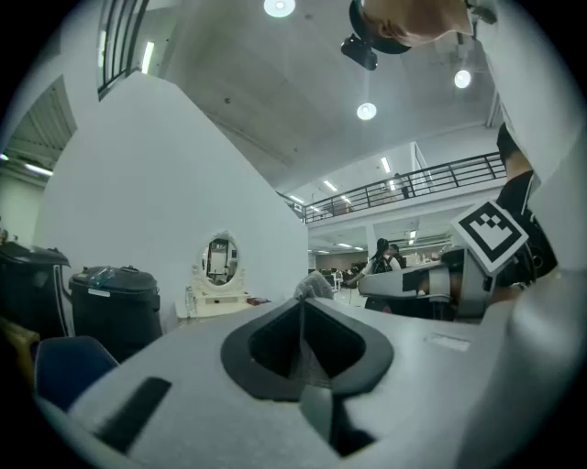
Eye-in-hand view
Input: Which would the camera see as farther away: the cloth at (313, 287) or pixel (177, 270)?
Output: pixel (177, 270)
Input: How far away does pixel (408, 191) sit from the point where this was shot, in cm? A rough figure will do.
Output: about 317 cm
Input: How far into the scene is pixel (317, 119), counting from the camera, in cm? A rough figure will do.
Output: about 341 cm
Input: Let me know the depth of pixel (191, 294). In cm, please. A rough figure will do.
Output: about 104 cm
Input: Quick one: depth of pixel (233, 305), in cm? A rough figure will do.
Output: about 137 cm
